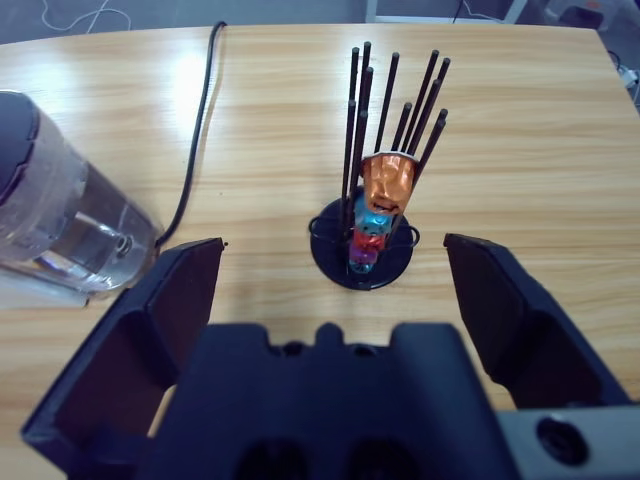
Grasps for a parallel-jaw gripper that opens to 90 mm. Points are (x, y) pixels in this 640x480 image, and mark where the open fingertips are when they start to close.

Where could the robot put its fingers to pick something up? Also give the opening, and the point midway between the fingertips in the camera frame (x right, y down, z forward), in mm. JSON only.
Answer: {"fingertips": [[341, 136], [445, 148]], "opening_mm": 58, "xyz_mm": [36, -62, 166]}

